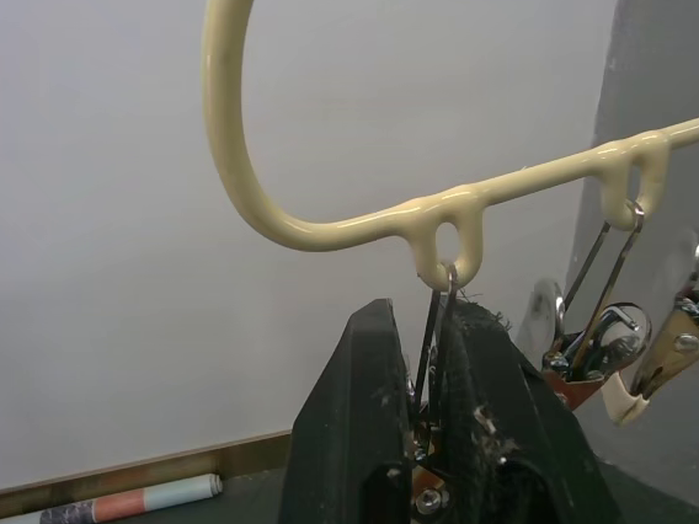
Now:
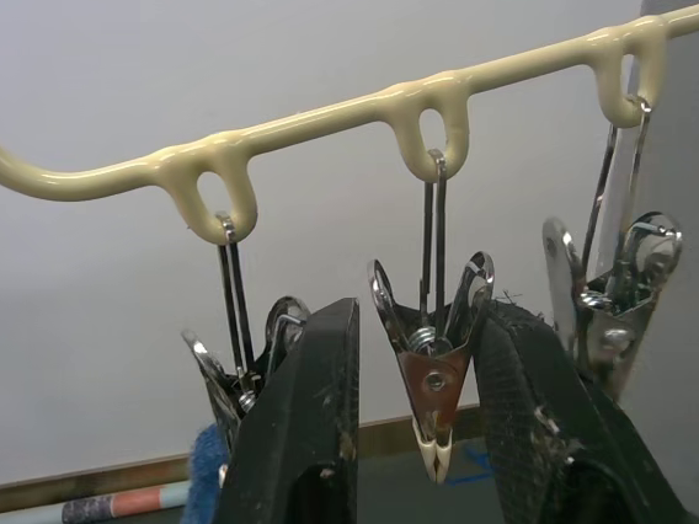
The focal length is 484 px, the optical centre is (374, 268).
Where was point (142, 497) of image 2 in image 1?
[124, 501]
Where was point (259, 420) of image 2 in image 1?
on the gripper
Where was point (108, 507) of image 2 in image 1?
[90, 513]
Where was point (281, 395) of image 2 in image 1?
on the gripper
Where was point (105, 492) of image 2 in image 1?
[84, 498]
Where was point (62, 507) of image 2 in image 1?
[39, 515]
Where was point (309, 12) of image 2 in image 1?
[295, 11]
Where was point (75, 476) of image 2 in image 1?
[53, 483]
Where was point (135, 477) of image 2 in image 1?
[117, 481]
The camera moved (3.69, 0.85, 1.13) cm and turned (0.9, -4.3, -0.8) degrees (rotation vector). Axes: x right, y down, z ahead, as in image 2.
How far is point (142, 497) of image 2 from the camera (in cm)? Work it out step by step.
In image 1: (124, 501)
Lens distortion: small
Corrected for the turn = (124, 501) rotated by (-0.9, 4.3, 0.8) degrees = (164, 499)
Shift in x = 164 - 142 = 22 px
Pixels from centre = 164 - 374 = -210 px
Depth = (focal length * move right - pixels from centre * move ahead) / shift = (484 * 3.69 - (-210) * 1.13) / 22 = (1785.96 - (-237.3)) / 22 = 2023.26 / 22 = 92.0 cm
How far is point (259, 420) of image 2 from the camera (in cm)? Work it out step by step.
In image 1: it moves with the camera, so can't triangulate
Estimated depth ≈ 6.6 cm
